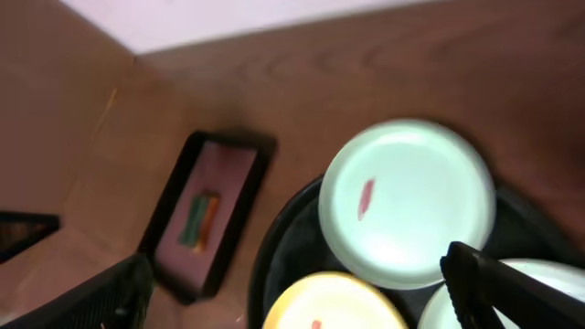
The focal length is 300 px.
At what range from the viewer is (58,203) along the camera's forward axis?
0.828m

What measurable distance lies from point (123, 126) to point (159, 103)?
0.144 m

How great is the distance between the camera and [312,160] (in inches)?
17.74

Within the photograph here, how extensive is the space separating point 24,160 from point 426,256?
954 millimetres

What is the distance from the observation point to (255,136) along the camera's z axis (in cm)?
53.2

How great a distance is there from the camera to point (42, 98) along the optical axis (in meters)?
0.775

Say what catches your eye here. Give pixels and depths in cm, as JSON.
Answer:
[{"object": "back mint plate", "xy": [408, 203], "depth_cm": 34.1}, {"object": "yellow plate", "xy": [334, 306], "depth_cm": 35.3}]

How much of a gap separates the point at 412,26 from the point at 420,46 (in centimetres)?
4.2

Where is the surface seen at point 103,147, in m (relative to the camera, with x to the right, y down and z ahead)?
(-0.519, -0.044, 0.822)

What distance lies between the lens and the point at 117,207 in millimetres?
681

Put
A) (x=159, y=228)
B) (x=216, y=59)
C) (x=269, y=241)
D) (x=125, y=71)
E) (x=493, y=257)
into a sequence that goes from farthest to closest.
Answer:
(x=125, y=71) > (x=216, y=59) > (x=159, y=228) > (x=269, y=241) > (x=493, y=257)

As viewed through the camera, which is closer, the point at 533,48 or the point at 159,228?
the point at 533,48

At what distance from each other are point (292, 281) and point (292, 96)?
0.301 meters

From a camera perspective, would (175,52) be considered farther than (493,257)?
Yes

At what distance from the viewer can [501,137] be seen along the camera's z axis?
33.0 cm

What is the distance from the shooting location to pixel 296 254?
0.405 meters

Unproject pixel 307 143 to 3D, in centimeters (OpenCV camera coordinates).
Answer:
(2.8, -3.0, 46.7)

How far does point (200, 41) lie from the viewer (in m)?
0.750
